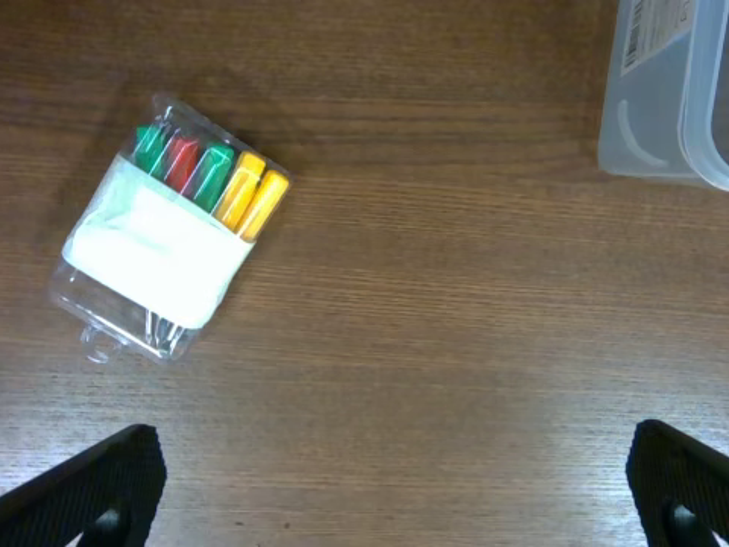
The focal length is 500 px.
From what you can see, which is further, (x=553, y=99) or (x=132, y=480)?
(x=553, y=99)

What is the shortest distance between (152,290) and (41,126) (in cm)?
10.4

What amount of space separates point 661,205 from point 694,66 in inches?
4.31

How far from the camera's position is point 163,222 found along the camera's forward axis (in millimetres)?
224

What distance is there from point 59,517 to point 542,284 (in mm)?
222

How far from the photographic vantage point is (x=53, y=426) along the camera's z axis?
0.890 ft

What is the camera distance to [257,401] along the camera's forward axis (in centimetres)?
26.3

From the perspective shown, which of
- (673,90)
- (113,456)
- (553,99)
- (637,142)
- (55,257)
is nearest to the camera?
(113,456)

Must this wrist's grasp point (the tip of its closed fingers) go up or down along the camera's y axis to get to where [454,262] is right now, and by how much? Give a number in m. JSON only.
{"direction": "up", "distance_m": 0.040}

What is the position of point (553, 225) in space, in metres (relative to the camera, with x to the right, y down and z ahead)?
(0.095, -0.024, 0.242)

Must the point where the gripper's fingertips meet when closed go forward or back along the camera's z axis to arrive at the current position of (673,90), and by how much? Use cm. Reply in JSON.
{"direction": "forward", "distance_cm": 6.5}

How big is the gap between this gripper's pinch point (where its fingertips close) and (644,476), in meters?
0.047

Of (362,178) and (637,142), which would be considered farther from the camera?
(362,178)

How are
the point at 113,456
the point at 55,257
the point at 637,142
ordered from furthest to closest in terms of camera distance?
the point at 55,257, the point at 637,142, the point at 113,456

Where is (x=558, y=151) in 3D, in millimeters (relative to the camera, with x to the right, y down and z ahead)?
(96, -60, 237)

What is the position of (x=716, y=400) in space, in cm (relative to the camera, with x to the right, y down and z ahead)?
(18.8, 6.8, 24.8)

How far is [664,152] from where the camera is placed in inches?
6.82

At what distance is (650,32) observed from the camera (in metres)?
0.194

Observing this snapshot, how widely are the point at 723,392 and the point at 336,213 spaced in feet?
0.740

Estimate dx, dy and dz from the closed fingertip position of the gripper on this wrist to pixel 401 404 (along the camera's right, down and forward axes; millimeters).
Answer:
(14, 35, 164)

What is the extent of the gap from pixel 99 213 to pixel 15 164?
0.069m

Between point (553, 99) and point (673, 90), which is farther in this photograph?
point (553, 99)

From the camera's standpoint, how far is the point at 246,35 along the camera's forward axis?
0.240 meters

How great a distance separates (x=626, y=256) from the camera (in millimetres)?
242

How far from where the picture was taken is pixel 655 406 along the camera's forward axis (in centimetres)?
25.1

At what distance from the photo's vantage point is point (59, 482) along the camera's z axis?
73mm

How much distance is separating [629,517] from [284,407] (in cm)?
19.8
